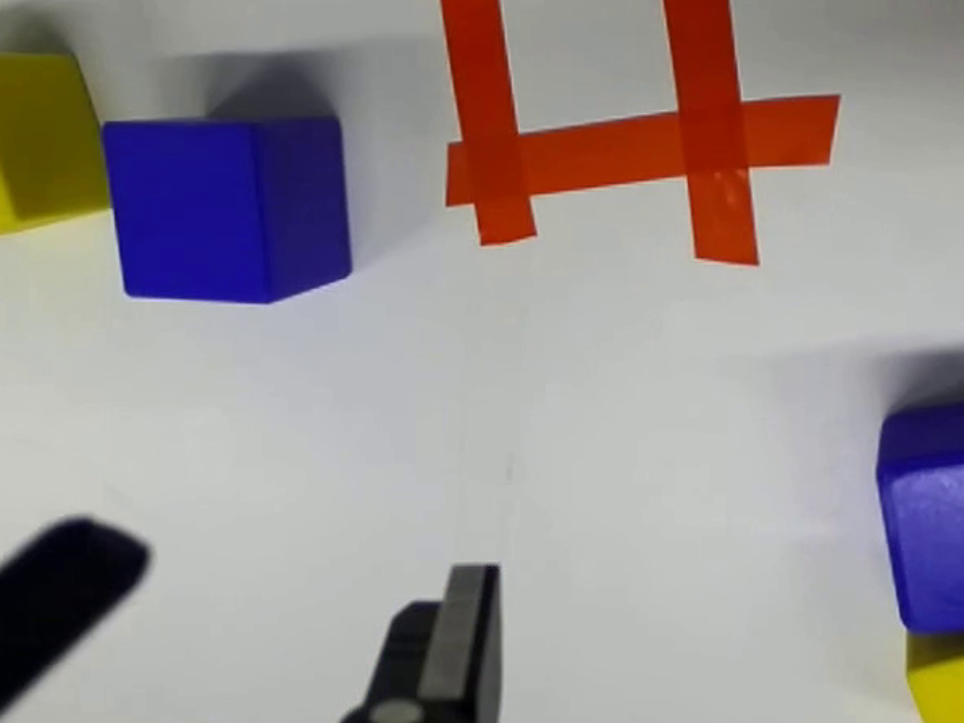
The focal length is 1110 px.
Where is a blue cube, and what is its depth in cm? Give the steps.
Pixel: (228, 189)
Opposite edges: (113, 213), (345, 209)
Apparent size = √((345 - 113)² + (213 - 209)²) = 232 px
Real size ≈ 6.7 cm
Distance = focal length · real size / apparent size = 1110 · 6.7 / 232 = 32.1 cm
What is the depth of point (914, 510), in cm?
27.8
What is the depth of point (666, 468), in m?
0.351
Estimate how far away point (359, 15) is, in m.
0.332
